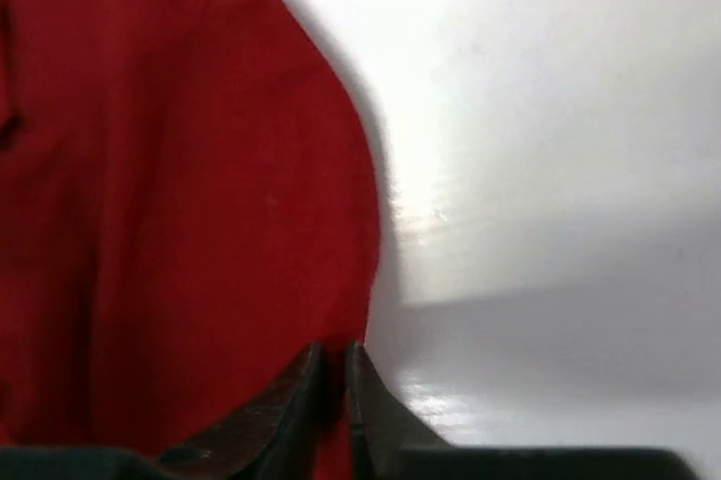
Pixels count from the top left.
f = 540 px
[request] Along the approach direction, how far must the gripper still advance to reach the red cloth seen at column 119, row 264? I need it in metres. No need to be exact. Answer in a sentence.
[reply] To be level with the red cloth seen at column 119, row 264, the gripper must still advance 0.04 metres.
[request] What's the sideways correction so the jaws line up with the red cloth seen at column 119, row 264? I need it in metres. No need to be exact. Answer in a sentence.
[reply] With respect to the gripper tips, the lateral displacement of the red cloth seen at column 119, row 264 is 0.08 metres left.
